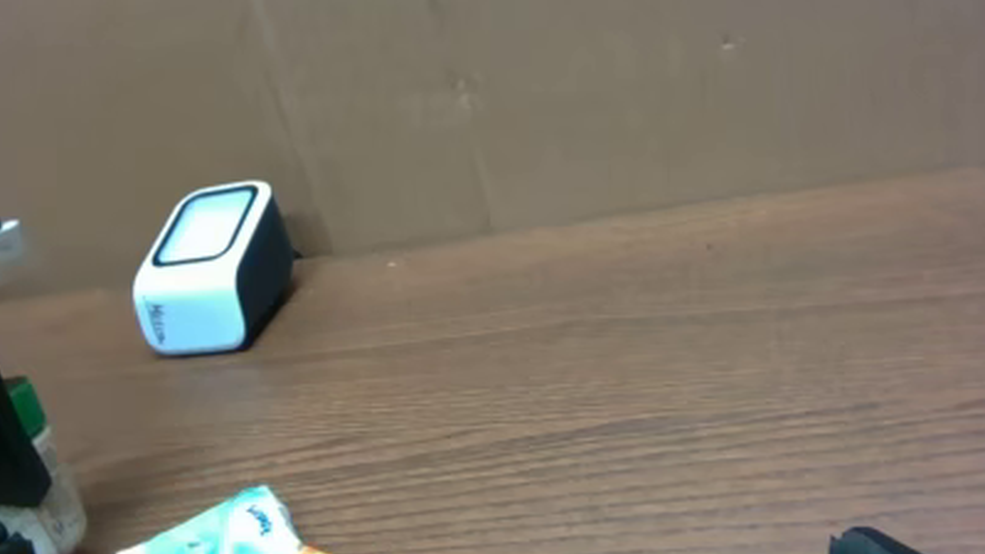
A gripper closing on the scanner at pixel (208,269) needs an opening of about 4.7 inches.
Comparing how far the bottle at pixel (57,525) and the scanner at pixel (208,269) are from the camera, the nearer is the bottle.
